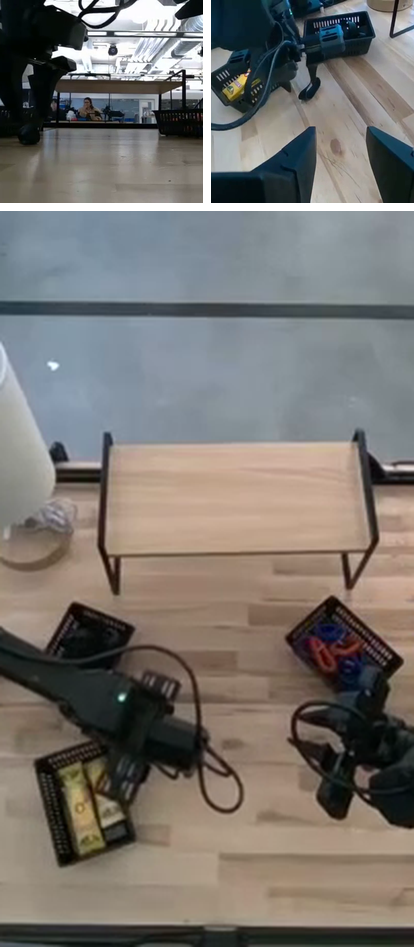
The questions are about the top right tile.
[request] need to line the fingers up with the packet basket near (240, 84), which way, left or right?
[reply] Easy: left.
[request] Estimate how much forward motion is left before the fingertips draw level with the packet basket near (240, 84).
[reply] Roughly 9.9in ahead of the tips.
